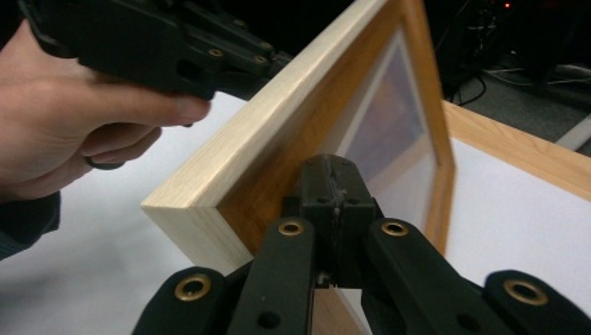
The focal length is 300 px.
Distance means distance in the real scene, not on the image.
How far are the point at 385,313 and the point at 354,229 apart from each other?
2.0 cm

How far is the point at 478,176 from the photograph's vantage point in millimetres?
316

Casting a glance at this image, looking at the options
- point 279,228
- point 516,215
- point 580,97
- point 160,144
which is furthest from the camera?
point 580,97

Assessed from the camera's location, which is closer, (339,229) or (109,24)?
(339,229)

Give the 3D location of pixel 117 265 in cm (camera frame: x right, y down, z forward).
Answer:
(-16.1, 8.9, 27.3)

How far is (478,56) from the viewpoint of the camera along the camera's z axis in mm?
1605

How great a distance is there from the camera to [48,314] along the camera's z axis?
24.3cm

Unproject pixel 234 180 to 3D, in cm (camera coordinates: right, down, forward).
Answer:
(-1.6, 0.4, 8.3)

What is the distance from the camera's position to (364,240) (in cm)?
7.5

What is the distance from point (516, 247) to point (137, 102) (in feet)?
0.976

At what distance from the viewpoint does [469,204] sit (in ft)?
0.948

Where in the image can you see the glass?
(389, 119)

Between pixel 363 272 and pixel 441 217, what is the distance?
0.218 metres

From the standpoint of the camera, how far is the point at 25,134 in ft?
0.410

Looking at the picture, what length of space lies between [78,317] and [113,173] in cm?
17.7

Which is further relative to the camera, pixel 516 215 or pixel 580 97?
pixel 580 97

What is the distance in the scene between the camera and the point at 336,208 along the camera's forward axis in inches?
3.08

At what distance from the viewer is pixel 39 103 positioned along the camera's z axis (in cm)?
12.0
